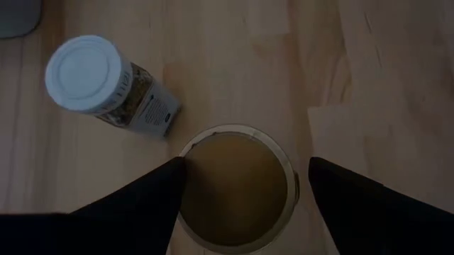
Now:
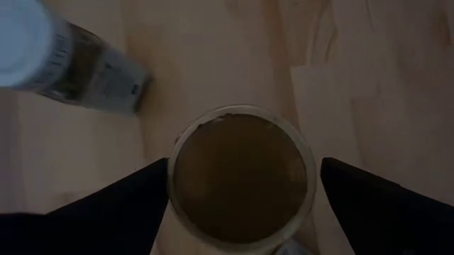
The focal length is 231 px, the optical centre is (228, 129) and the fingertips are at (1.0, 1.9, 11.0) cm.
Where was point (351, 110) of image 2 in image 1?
[363, 148]
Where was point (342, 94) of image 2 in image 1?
[356, 133]
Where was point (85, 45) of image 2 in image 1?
[138, 79]
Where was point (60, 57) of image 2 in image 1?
[122, 89]
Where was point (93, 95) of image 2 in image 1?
[136, 121]
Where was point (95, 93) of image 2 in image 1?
[138, 119]
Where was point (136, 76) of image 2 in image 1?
[170, 106]
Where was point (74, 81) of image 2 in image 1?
[125, 108]
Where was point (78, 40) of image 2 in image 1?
[135, 75]
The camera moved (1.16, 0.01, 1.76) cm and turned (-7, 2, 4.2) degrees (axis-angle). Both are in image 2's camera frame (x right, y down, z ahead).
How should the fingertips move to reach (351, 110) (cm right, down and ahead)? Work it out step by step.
In image 1: (363, 148)
Lens distortion: small
Without the rotation = (363, 148) rotated by (7, -2, -4.2) degrees = (352, 110)
Shift in x = 352 - 351 = 1 px, too small to triangulate
Depth ≈ 19.6 cm
Right of the camera = (x - centre x) * depth / focal length = (351 - 228) * 19.6 / 231 = 10.4 cm
Down from the camera = (y - centre y) * depth / focal length = (110 - 129) * 19.6 / 231 = -1.6 cm
From the fingertips = (right, down, depth) - fingertips = (10.4, -1.6, 19.6) - (1.0, 1.9, 11.0) = (9.4, -3.5, 8.6) cm
Would closing now pinch that exact spot? no
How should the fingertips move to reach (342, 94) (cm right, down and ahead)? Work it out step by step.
In image 1: (356, 133)
Lens distortion: small
Without the rotation = (356, 133) rotated by (7, -2, -4.2) degrees = (346, 96)
Shift in x = 346 - 342 = 4 px, too small to triangulate
Depth ≈ 19.6 cm
Right of the camera = (x - centre x) * depth / focal length = (342 - 228) * 19.6 / 231 = 9.7 cm
Down from the camera = (y - centre y) * depth / focal length = (94 - 129) * 19.6 / 231 = -3.0 cm
From the fingertips = (right, down, depth) - fingertips = (9.7, -3.0, 19.6) - (1.0, 1.9, 11.0) = (8.7, -4.9, 8.6) cm
Would closing now pinch that exact spot? no
